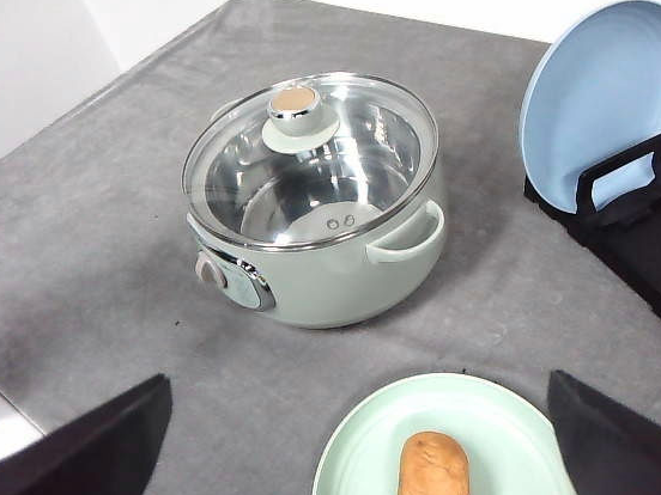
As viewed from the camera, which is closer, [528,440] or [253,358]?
[528,440]

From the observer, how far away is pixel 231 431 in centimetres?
48.7

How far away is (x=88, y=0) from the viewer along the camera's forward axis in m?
1.486

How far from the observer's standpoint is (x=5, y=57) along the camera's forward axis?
1.392 m

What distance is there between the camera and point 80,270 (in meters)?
0.660

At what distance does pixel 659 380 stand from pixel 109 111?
2.728 feet

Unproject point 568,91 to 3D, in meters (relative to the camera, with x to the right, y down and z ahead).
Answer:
(0.223, -0.147, 0.503)

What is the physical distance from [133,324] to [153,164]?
270 mm

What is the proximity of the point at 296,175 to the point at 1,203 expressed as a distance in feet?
1.485

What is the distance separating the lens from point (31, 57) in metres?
1.442

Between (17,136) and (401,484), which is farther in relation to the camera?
(17,136)

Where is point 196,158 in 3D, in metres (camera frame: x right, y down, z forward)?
(-0.128, -0.085, 0.531)

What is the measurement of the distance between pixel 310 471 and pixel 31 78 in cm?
141.0

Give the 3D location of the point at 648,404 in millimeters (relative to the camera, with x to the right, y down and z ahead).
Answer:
(258, 128, 426)

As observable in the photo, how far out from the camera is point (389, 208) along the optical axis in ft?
1.454

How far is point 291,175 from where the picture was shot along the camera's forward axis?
595 mm

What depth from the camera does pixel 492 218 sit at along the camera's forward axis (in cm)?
58.7

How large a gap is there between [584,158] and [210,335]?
0.420 meters

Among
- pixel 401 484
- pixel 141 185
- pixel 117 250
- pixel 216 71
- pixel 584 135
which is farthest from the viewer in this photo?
pixel 216 71

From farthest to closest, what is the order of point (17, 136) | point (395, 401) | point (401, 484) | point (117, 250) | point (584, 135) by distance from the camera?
point (17, 136), point (117, 250), point (584, 135), point (395, 401), point (401, 484)

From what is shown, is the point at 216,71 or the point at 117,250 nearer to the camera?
the point at 117,250

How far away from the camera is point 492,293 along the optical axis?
0.524 metres

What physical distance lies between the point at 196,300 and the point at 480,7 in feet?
1.983
